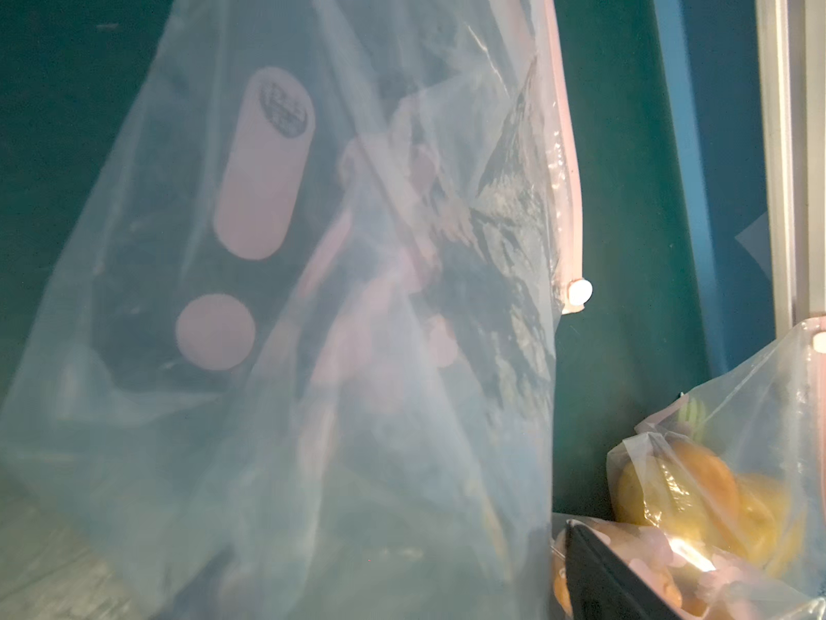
Distance from the claw tips to the bag seen at <721, 474> is estimated at 0.281 metres.
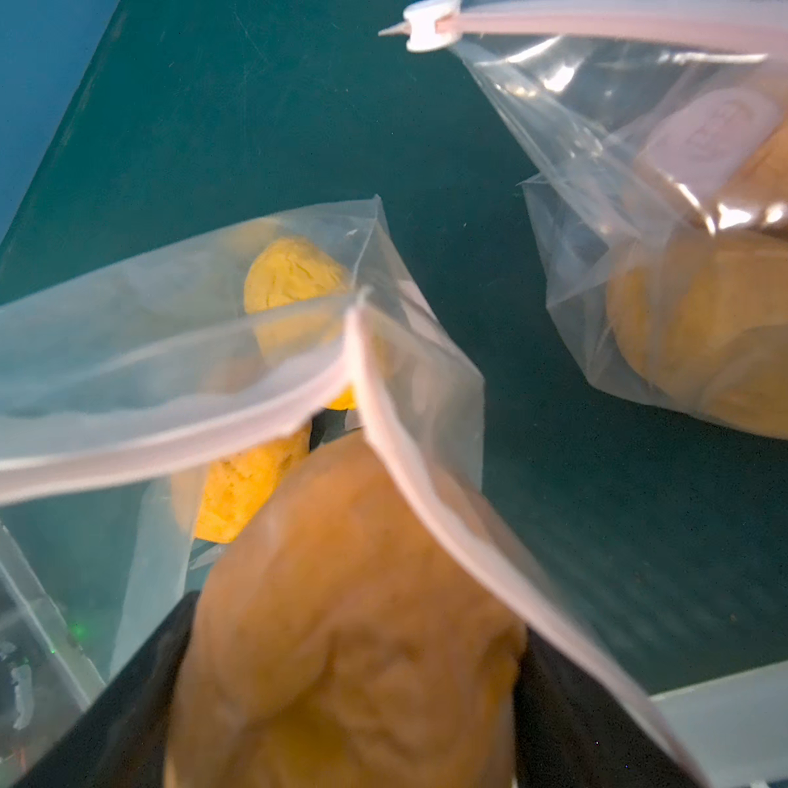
Distance from the claw tips to the wrinkled orange potato seen at <764, 326> is estimated at 0.152 metres.
